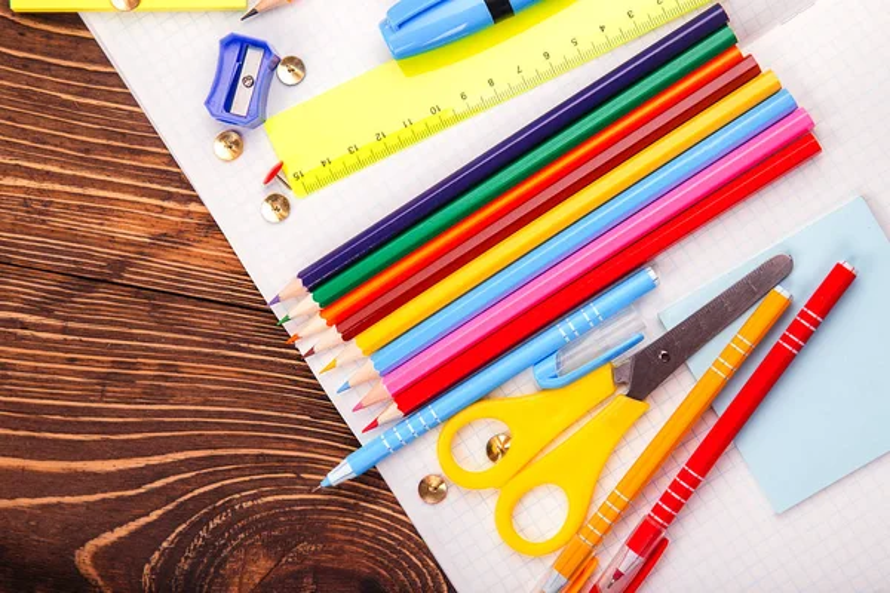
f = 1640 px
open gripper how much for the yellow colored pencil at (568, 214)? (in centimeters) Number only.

0.7

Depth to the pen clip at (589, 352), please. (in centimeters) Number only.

54.2

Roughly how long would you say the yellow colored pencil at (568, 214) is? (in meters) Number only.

0.162

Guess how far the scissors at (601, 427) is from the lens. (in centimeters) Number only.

53.8

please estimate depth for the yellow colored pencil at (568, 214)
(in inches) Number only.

21.0

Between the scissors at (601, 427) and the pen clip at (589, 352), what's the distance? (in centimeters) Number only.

2.5

